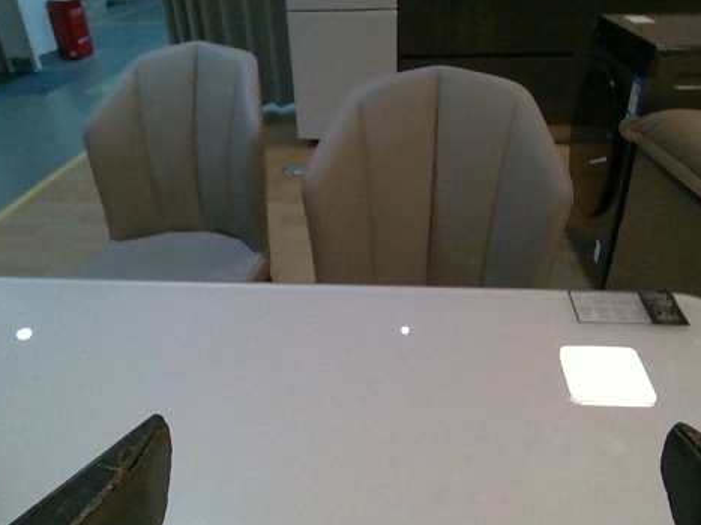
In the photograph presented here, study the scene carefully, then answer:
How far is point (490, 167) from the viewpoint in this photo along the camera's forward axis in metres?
1.016

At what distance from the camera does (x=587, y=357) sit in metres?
0.684

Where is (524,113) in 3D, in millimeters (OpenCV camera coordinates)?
(287, -245, 995)

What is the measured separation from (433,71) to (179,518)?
2.635 feet

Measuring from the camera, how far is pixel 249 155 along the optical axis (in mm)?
1291

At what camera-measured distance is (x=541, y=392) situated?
2.080ft

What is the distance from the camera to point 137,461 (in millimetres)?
85

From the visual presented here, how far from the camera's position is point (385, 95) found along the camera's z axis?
3.330 ft

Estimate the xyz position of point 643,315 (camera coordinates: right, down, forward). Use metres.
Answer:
(0.381, 0.069, 0.761)

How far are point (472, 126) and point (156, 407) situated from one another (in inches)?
26.71

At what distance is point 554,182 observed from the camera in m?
0.953

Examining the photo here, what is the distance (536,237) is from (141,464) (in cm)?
94.9

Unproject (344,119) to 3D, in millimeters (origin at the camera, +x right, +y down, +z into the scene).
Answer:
(-9, -235, 1007)

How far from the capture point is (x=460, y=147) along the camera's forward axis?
1.022m

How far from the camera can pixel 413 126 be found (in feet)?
3.354

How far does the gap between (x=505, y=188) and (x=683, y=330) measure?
1.263ft

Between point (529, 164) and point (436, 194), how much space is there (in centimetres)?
16.2
